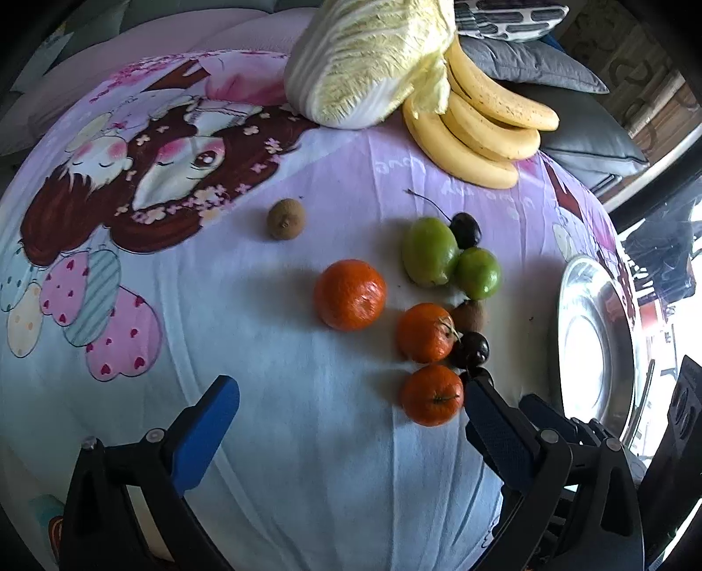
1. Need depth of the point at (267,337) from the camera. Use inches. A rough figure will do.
6
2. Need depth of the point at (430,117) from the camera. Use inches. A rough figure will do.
8
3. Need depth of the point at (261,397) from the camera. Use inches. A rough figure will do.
5
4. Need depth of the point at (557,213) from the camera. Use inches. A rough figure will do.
11
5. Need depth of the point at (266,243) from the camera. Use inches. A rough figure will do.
7
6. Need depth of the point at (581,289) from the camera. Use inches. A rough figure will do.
9
